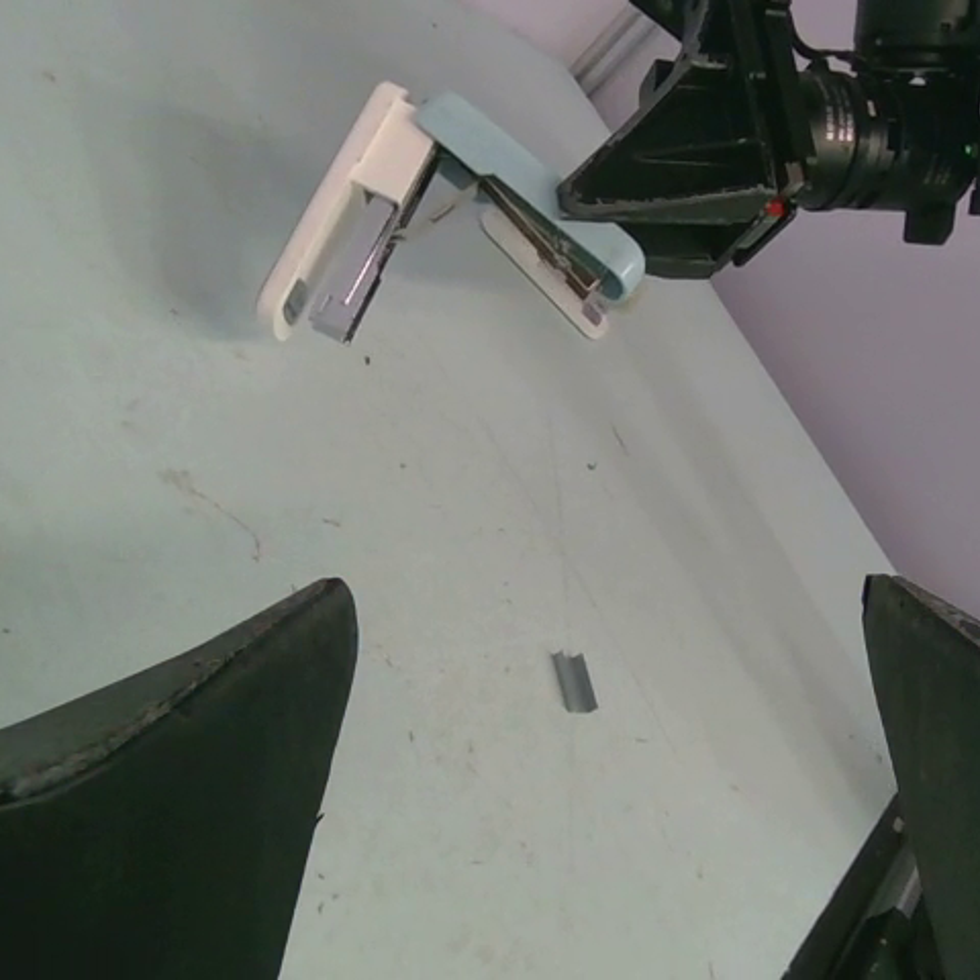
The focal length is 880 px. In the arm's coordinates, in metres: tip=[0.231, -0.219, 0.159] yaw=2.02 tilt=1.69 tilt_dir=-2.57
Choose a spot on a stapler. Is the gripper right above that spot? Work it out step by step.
Stapler: pixel (578, 256)
Spot straight below the gripper: (190, 894)
Offset right in the picture ≈ 0.016 m
Offset up in the picture ≈ 0.206 m
Picture right, in the arm's axes = (cos(yaw), sin(yaw)) = (cos(2.02), sin(2.02)) = (-0.434, 0.901)
Picture up, in the arm's axes = (-sin(yaw), cos(yaw)) = (-0.901, -0.434)
Move = offset right × picture right + offset up × picture up = 0.016 × (-0.434, 0.901) + 0.206 × (-0.901, -0.434) = (-0.193, -0.075) m
Target = tip + move = (0.231, -0.219) + (-0.193, -0.075) = (0.038, -0.294) m
Distance to move = √((-0.193)² + (-0.075)²) = 0.207 m
Lined up (within 0.02 m)? 0.207 ≥ 0.02, so no
